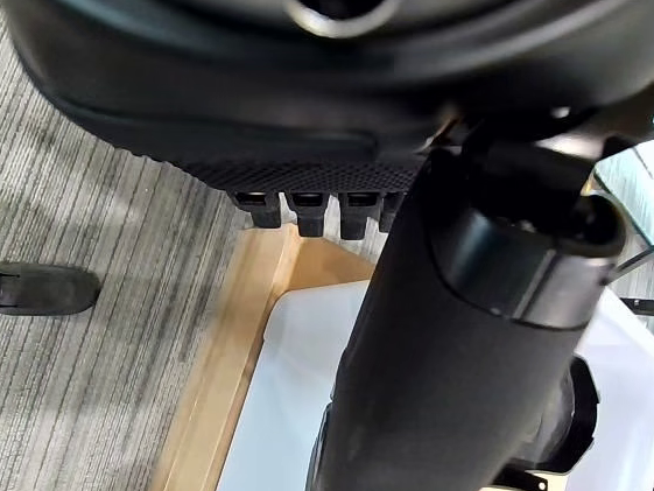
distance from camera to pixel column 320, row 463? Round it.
10 centimeters
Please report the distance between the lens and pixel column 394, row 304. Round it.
7 centimeters
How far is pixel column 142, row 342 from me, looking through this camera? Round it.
51 centimeters
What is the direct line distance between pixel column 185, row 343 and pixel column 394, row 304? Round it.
53 centimeters
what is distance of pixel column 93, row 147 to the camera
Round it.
49 centimeters
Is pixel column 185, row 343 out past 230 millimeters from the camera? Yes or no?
yes
